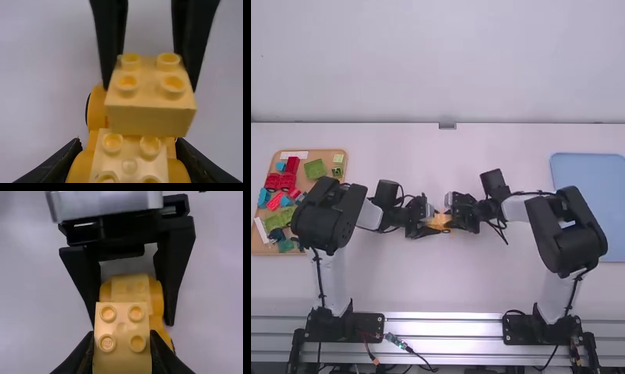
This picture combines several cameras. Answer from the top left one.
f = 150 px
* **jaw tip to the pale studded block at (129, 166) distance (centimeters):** 3.1
